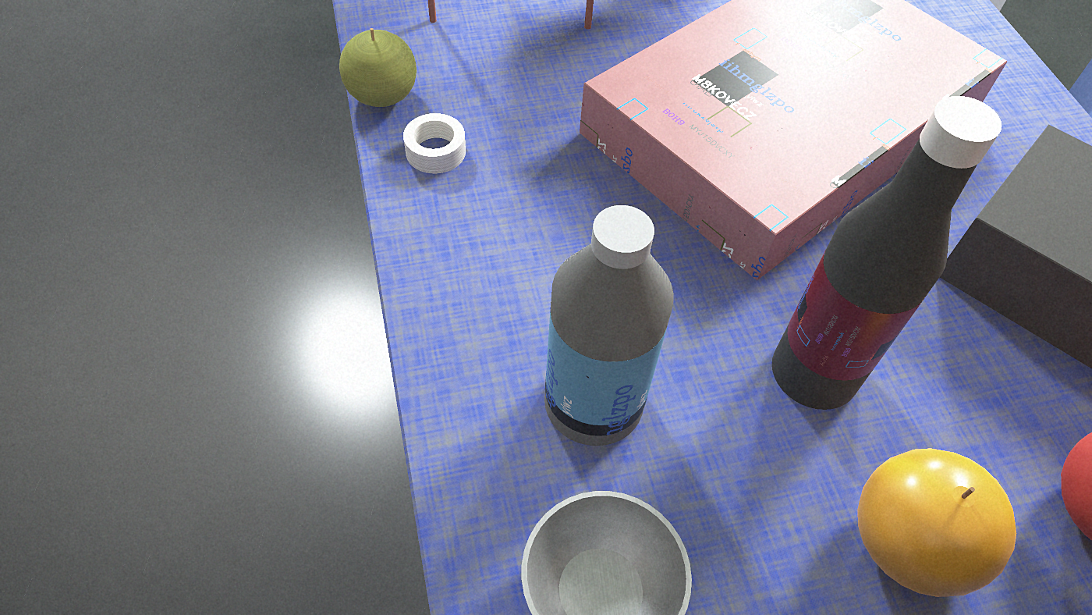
[INFO] pixel x=918, y=23 observed depth: 70.4 centimeters
[INFO] pixel x=759, y=28–the bottle seen at x=882, y=261 distance: 33.4 centimeters
[INFO] measured depth of the bottle seen at x=882, y=261: 43.3 centimeters
